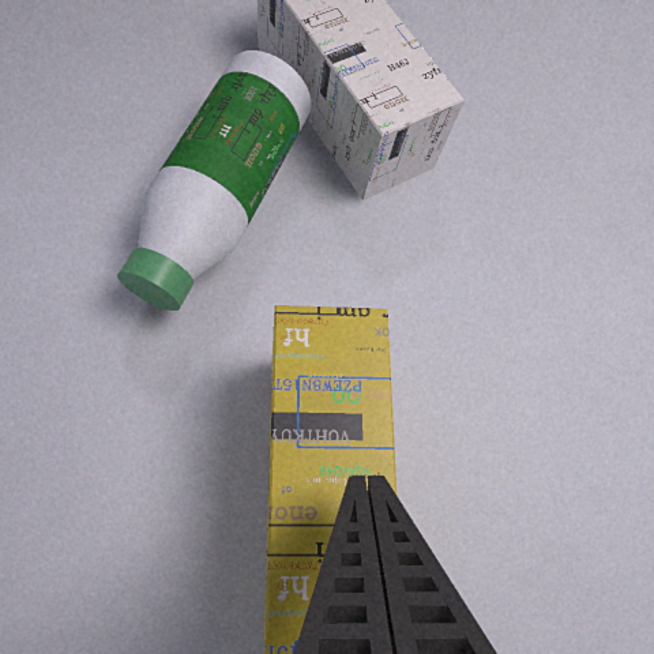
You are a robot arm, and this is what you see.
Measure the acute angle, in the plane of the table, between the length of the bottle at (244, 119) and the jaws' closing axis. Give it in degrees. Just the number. 66
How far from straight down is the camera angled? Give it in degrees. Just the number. 22
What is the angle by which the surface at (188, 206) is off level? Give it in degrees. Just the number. 25
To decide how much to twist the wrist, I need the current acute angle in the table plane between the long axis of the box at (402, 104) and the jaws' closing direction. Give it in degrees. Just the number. 61
